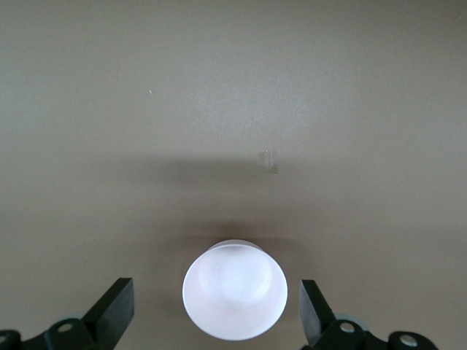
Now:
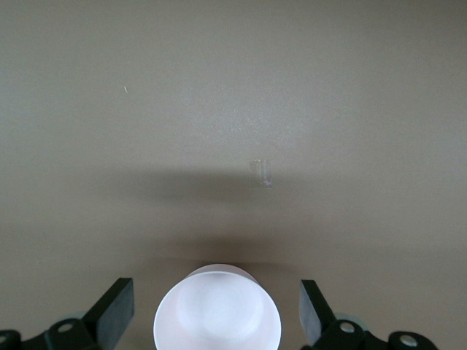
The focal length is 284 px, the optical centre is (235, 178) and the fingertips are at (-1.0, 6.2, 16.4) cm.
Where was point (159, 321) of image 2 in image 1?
[187, 288]
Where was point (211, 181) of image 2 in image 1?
[225, 169]
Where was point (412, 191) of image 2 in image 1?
[403, 175]
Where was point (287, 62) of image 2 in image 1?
[290, 65]
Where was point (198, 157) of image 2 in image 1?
[213, 149]
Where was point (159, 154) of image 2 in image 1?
[180, 148]
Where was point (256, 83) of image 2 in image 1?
[263, 84]
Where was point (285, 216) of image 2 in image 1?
[290, 198]
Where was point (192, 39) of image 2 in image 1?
[206, 46]
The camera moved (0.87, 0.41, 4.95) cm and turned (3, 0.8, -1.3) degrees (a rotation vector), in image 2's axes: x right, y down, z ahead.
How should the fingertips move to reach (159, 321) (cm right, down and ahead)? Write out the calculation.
Same point in image 1: (187, 288)
Lens distortion: small
With the camera's turn undone = (187, 288) rotated by (-3, -0.8, 1.3) degrees = (179, 305)
Parallax in x = 179 - 159 = 20 px
Pixels from centre = 179 - 235 = -56 px
Depth = (focal length × move right - pixels from centre × move ahead) / parallax = (284 × 0.87 - (-56) × 4.95) / 20 = (247.08 - (-277.2)) / 20 = 524.28 / 20 = 26.2 cm
Right of the camera ≈ -7.1 cm
Down from the camera ≈ 13.4 cm
Offset = (right, down, depth) - fingertips = (-7.1, 13.4, 26.2) - (-1.0, 6.2, 16.4) = (-6.1, 7.2, 9.8) cm
Is that point where the fingertips would close? no
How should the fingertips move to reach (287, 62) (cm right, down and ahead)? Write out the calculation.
Same point in image 1: (290, 65)
Lens distortion: small
With the camera's turn undone = (290, 65) rotated by (-3, -0.8, 1.3) degrees = (287, 83)
Parallax in y = 83 - 62 = 21 px
Pixels from centre = 83 - 178 = -95 px
Depth = (focal length × move down - pixels from centre × move ahead) / parallax = (284 × 0.41 - (-95) × 4.95) / 21 = (116.44 - (-470.25)) / 21 = 586.69 / 21 = 27.9 cm
Right of the camera = (x - centre x) × depth / focal length = (287 - 235) × 27.9 / 284 = 5.1 cm
Down from the camera = (y - centre y) × depth / focal length = (62 - 178) × 27.9 / 284 = -11.4 cm
Offset = (right, down, depth) - fingertips = (5.1, -11.4, 27.9) - (-1.0, 6.2, 16.4) = (6.1, -17.6, 11.5) cm
Is that point where the fingertips would close? no
